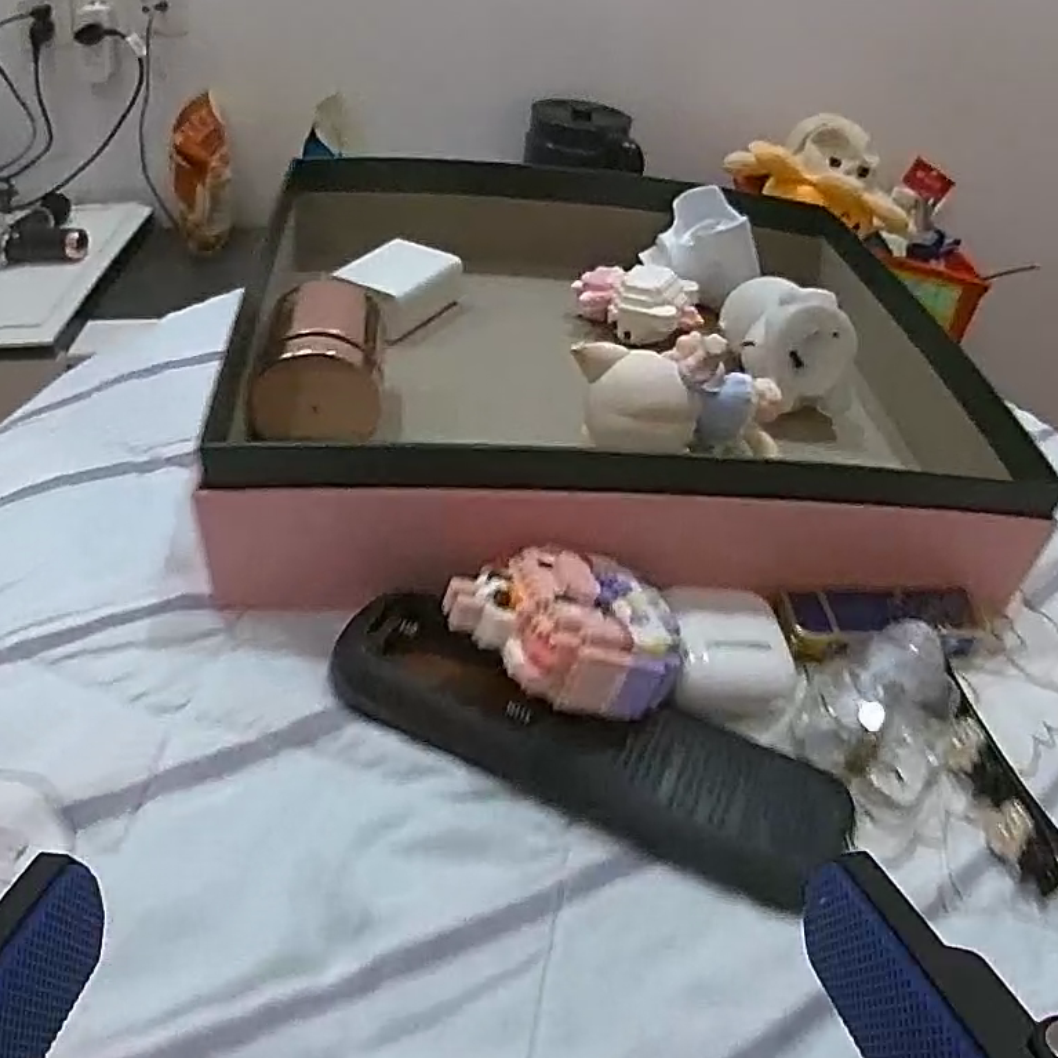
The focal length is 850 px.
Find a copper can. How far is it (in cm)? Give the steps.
Pixel: (313, 357)
Edges: (258, 358), (380, 361)
Size in pixels = sqrt((380 - 258)^2 + (361 - 358)^2) = 122 px
Real size ≈ 4.1 cm
Depth = focal length * real size / size in pixels = 850 * 4.1 / 122 = 28.6 cm
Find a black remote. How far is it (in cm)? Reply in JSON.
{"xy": [592, 757], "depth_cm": 21.3}
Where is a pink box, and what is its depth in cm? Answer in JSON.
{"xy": [606, 544], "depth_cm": 24.1}
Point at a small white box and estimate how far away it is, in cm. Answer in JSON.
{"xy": [396, 275], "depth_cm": 34.7}
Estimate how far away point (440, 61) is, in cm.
95.8
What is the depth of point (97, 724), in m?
0.218
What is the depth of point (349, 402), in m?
0.275
